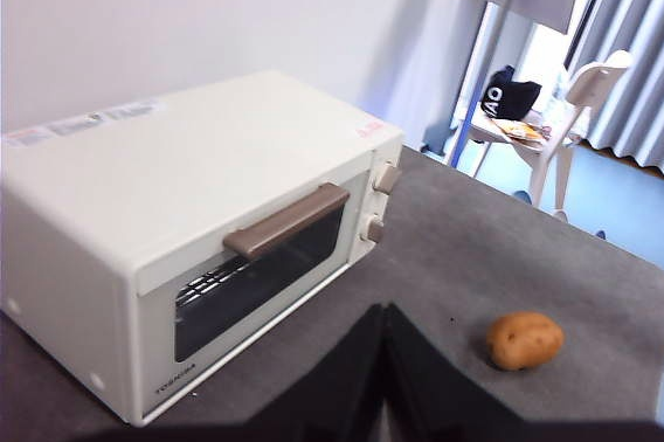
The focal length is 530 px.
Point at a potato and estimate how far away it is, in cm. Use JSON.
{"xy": [523, 339], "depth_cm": 59.4}
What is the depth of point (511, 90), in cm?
207.0
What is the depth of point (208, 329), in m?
0.466
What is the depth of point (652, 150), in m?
3.162
